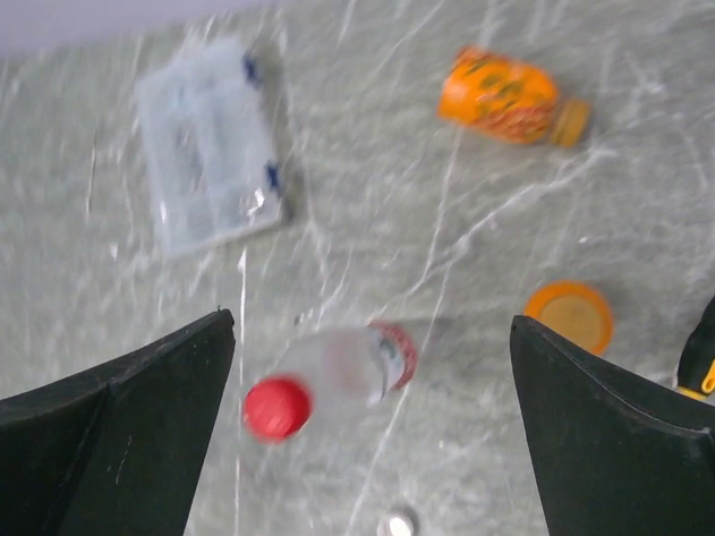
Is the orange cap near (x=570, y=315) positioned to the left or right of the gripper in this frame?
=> right
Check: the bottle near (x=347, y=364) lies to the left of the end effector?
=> yes
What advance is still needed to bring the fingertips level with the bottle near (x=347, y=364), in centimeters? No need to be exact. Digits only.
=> 6
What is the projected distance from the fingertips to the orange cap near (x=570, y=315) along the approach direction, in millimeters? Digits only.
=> 91
